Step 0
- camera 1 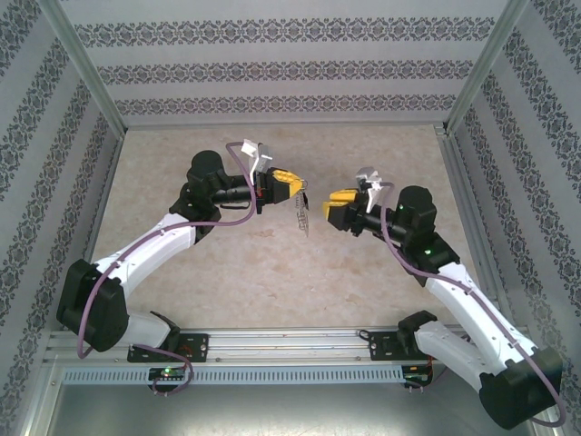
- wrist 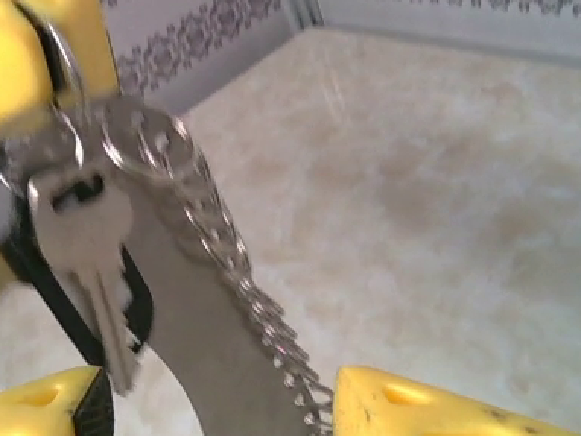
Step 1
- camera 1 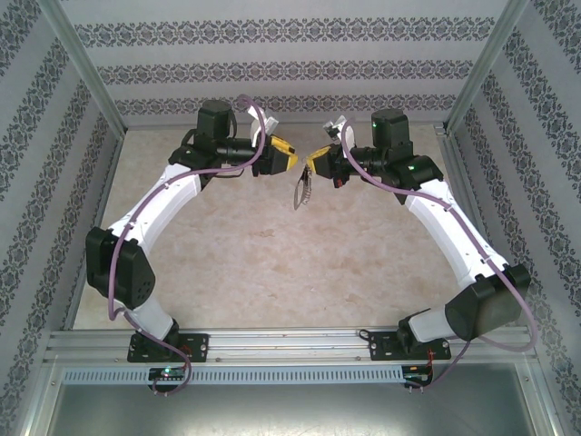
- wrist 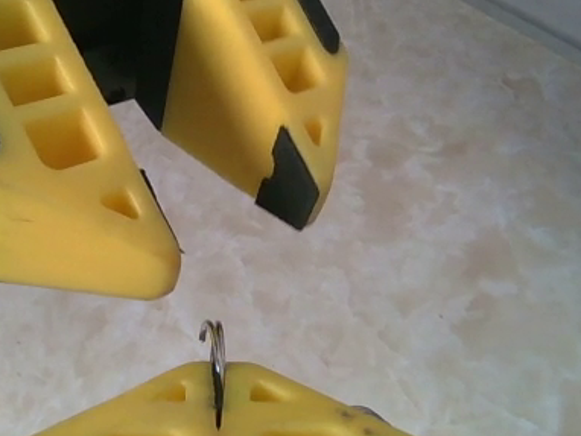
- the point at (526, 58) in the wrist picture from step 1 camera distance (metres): 0.60
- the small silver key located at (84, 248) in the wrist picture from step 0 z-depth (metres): 0.12
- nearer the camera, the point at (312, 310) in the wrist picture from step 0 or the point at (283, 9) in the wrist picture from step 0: point at (312, 310) in the wrist picture from step 0
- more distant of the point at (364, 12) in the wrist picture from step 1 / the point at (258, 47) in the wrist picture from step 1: point at (364, 12) in the wrist picture from step 1
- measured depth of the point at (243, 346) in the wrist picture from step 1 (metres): 0.46
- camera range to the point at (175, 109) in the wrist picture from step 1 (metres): 0.16
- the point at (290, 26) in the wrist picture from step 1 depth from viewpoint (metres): 0.13
